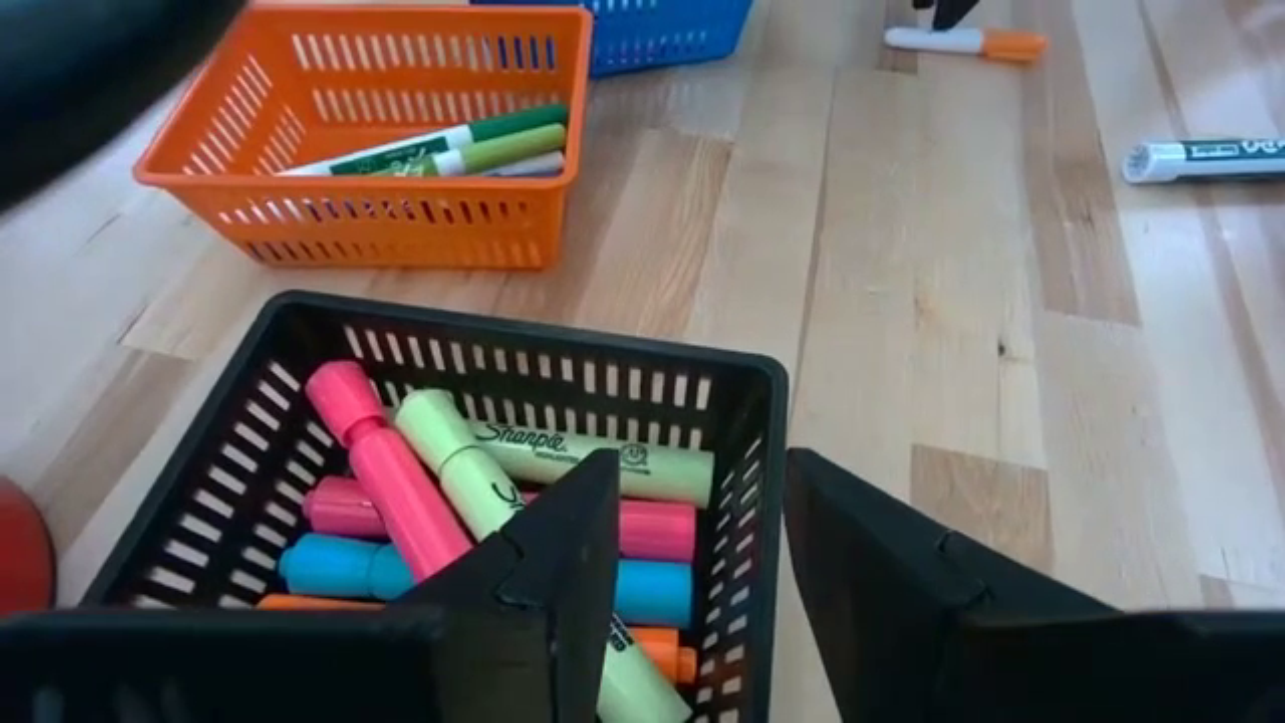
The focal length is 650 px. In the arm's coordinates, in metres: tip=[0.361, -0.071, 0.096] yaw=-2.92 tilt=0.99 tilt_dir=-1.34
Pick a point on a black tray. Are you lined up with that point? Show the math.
Black tray: at (747, 434)
Where the gripper would land, going straight down: (691, 628)
Offset right in the image ≈ 0.018 m
Offset up in the image ≈ 0.046 m
Image right, in the arm's axes = (cos(yaw), sin(yaw)) = (cos(-2.92), sin(-2.92)) = (-0.976, -0.220)
Image up, in the arm's axes = (-sin(yaw), cos(yaw)) = (0.220, -0.976)
Move = offset right * image right + offset up * image up = 0.018 * (-0.976, -0.220) + 0.046 * (0.220, -0.976) = (-0.007, -0.049) m
New position = tip + move = (0.361, -0.071) + (-0.007, -0.049) = (0.354, -0.120) m
Length of the move = sqrt((-0.007)^2 + (-0.049)^2) = 0.049 m
Lined up (within 0.02 m)? 0.049 >= 0.02, so no
